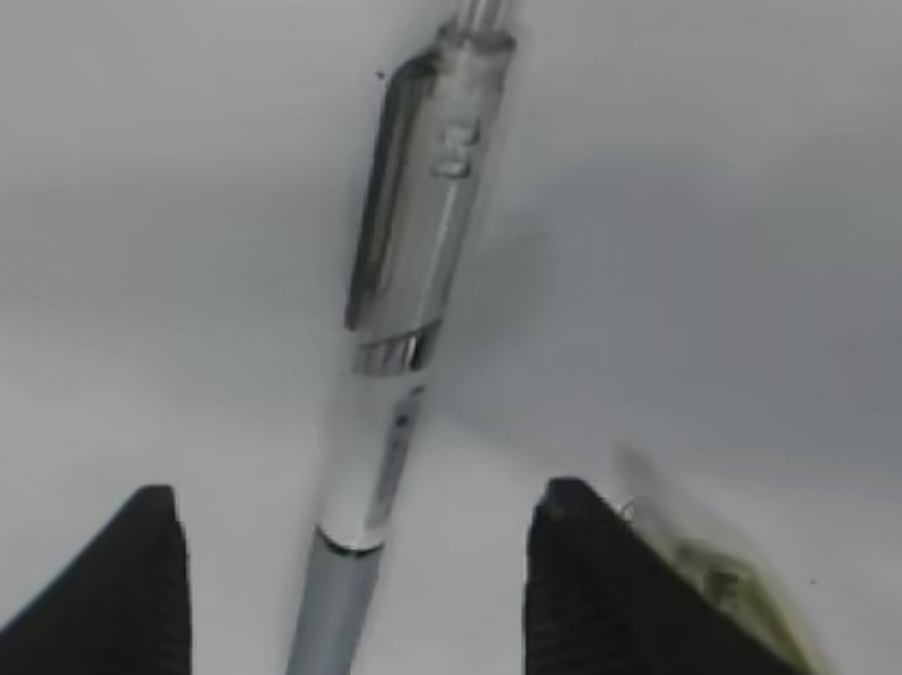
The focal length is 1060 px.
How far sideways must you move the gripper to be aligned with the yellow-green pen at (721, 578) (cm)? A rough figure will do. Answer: right: 6 cm
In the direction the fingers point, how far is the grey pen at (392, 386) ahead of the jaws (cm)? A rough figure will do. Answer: 4 cm
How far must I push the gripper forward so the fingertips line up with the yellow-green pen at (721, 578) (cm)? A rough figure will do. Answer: 3 cm
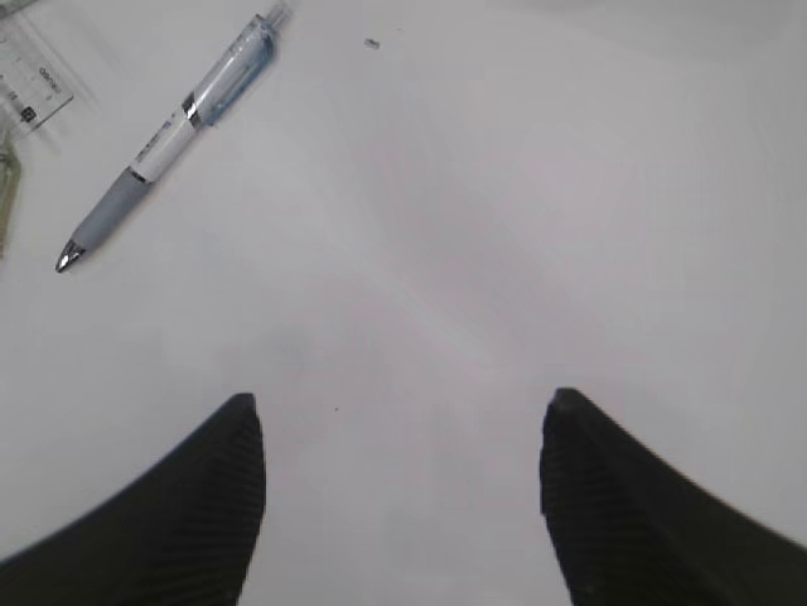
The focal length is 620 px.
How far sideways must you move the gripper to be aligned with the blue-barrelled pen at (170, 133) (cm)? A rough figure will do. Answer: left: 9 cm
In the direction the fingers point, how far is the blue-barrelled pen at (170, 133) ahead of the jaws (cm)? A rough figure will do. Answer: 16 cm
